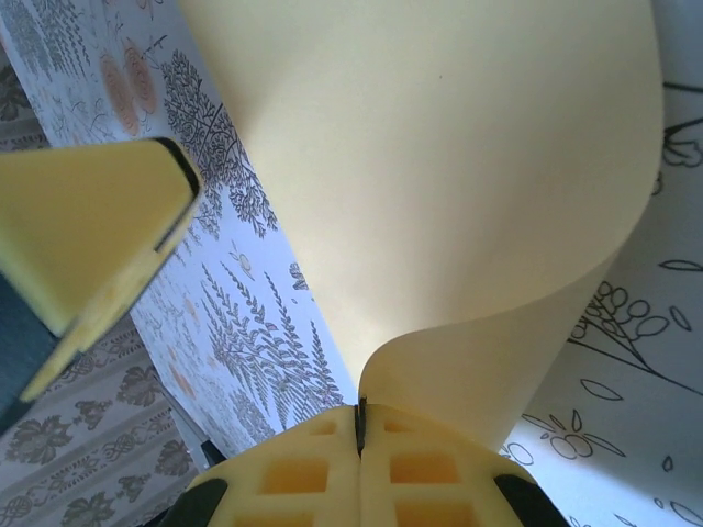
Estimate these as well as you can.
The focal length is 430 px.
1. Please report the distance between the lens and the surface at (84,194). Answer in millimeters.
about 80 millimeters
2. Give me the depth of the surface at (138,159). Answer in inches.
about 3 inches
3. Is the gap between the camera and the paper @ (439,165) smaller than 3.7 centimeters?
no
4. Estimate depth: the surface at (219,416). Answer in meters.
about 0.36 meters
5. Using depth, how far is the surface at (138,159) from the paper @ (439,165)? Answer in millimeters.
about 61 millimeters
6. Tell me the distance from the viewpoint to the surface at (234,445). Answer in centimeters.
about 37 centimeters
